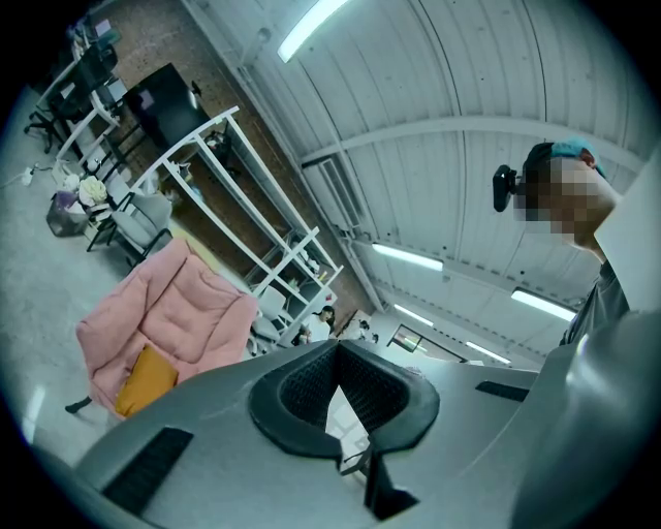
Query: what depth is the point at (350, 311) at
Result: 499 centimeters
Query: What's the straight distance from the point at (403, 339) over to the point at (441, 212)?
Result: 500 centimeters
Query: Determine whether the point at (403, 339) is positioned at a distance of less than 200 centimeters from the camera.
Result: no
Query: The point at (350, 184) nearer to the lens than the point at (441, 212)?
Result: no
